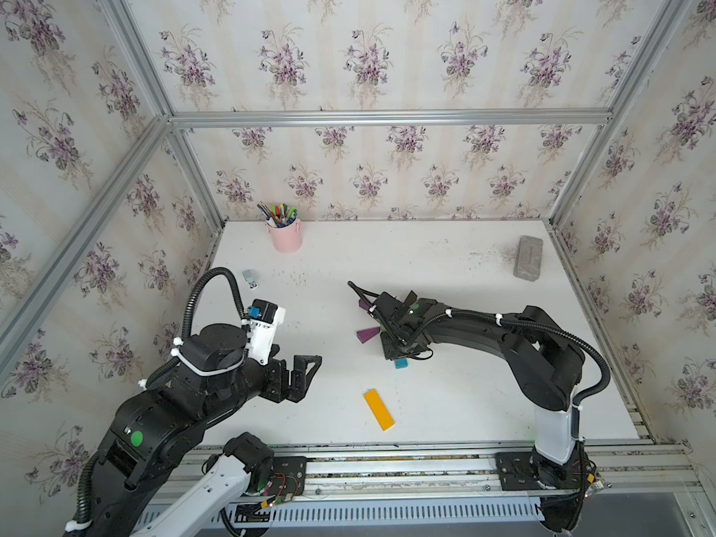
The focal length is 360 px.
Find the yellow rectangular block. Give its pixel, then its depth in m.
(383, 418), 0.820 m
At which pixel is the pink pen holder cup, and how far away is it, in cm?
(286, 243), 112.9 cm
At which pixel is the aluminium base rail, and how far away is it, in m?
(438, 488), 0.734 m
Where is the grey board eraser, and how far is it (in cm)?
(529, 253), 110.4 cm
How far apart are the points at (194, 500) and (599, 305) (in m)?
1.100
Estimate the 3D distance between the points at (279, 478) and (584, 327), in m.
0.853
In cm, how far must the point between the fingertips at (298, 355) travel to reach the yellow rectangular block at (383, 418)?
31.5
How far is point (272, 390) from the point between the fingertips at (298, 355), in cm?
10.4
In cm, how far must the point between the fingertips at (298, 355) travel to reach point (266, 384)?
10.5
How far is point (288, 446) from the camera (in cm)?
80.1
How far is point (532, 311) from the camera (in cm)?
53.2
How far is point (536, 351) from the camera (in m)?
0.497
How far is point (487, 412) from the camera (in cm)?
83.3
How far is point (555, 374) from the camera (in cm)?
49.9
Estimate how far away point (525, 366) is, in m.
0.490
